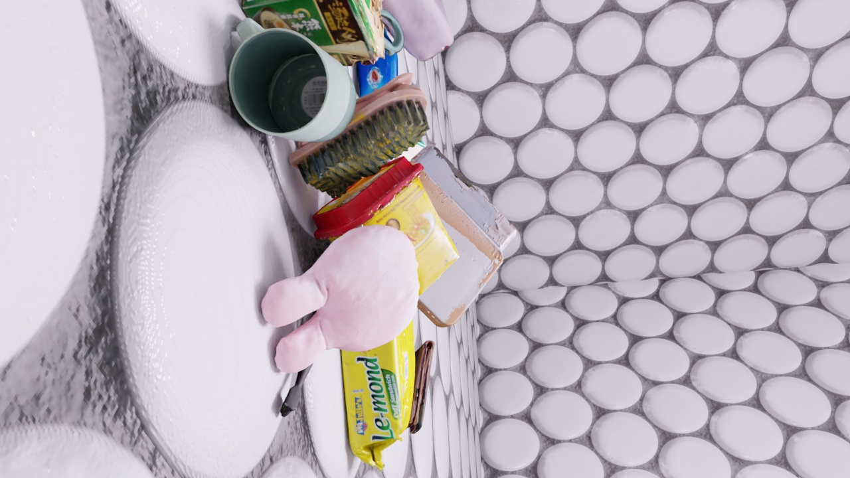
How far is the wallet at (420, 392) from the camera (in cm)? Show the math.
Edge pixels: (426, 340), (411, 433)
True size across the line of sight ≈ 13.9 cm
Apparent size = √((426 - 411)² + (433 - 340)²) = 94 px
Focal length ≈ 610 px
Depth = focal length · true size / apparent size = 610 · 13.9 / 94 = 90.2 cm
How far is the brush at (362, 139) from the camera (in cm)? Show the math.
Edge pixels: (304, 180), (424, 94)
True size across the line of sight ≈ 14.7 cm
Apparent size = √((424 - 304)² + (180 - 94)²) = 148 px
Depth = focal length · true size / apparent size = 610 · 14.7 / 148 = 60.6 cm
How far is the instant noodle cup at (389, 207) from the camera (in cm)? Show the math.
Edge pixels: (350, 186), (425, 291)
True size across the line of sight ≈ 13.8 cm
Apparent size = √((425 - 350)² + (291 - 186)²) = 129 px
Depth = focal length · true size / apparent size = 610 · 13.8 / 129 = 65.3 cm
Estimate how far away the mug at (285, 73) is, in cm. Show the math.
Edge pixels: (228, 85), (354, 85)
True size across the line of sight ≈ 10.8 cm
Apparent size = 354 - 228 = 126 px
Depth = focal length · true size / apparent size = 610 · 10.8 / 126 = 52.3 cm
